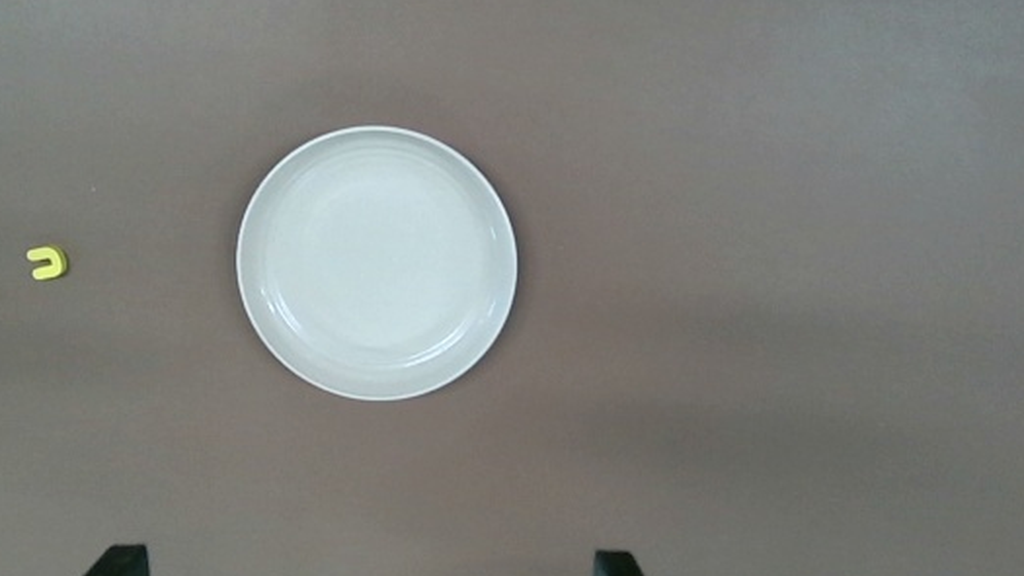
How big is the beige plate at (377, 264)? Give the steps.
Physical span ≈ 20.1 cm
Opposite edges: (236, 263), (517, 263)
Span in pixels = 517 − 236 = 281 px
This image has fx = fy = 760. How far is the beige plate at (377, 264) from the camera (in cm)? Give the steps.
Depth = focal length × physical span ÷ span in pixels = 760 × 20.1 ÷ 281 = 54.4 cm
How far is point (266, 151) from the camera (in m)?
0.543
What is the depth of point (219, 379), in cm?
58.6
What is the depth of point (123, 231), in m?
0.560
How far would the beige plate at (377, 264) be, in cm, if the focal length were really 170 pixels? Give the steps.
Depth = focal length × physical span ÷ span in pixels = 170 × 20.1 ÷ 281 = 12.2 cm
